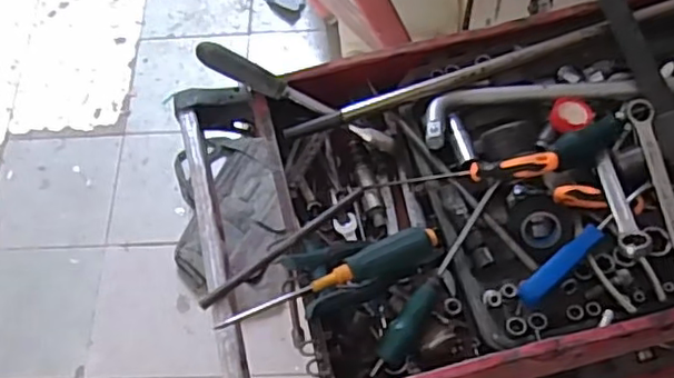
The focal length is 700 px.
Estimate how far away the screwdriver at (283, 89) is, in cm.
77.5
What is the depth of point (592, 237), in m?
0.66
